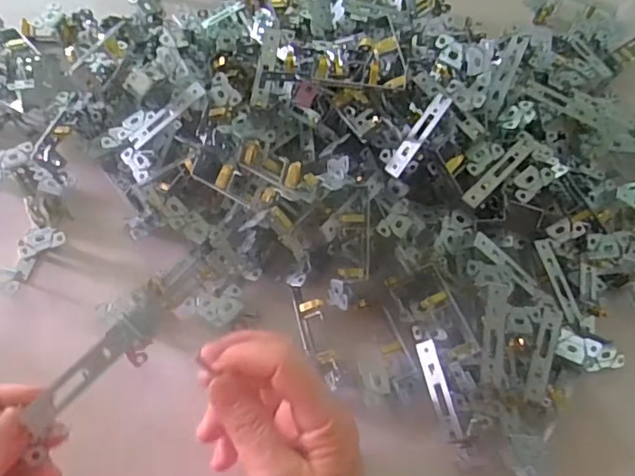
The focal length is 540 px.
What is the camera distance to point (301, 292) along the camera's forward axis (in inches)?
16.53

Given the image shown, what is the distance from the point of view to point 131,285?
1.366 feet

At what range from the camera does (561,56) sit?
21.66 inches

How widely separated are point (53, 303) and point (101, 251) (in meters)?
0.05

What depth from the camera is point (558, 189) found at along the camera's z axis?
459 mm

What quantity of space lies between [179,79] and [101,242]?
143 millimetres

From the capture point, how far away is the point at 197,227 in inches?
16.60

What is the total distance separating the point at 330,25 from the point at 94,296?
28.0cm

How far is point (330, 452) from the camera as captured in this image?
288 mm

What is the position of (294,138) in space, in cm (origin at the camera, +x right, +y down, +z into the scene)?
(-1.9, -8.4, 46.0)

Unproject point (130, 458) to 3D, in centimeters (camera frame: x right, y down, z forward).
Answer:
(-12.3, 14.5, 35.7)

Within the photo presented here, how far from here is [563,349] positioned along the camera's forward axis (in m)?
0.38

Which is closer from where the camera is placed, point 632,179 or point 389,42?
point 389,42

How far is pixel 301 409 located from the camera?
295 millimetres

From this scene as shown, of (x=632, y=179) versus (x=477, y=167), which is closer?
(x=477, y=167)

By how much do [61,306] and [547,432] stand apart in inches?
14.18

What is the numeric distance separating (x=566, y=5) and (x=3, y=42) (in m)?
0.58

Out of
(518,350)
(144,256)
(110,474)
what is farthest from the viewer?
(144,256)

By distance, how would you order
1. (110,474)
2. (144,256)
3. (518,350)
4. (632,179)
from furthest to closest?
(632,179)
(144,256)
(518,350)
(110,474)

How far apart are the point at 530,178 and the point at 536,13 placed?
0.29 metres

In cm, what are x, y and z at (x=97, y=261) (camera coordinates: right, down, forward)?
(-17.2, 1.8, 42.6)

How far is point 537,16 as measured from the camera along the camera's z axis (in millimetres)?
610
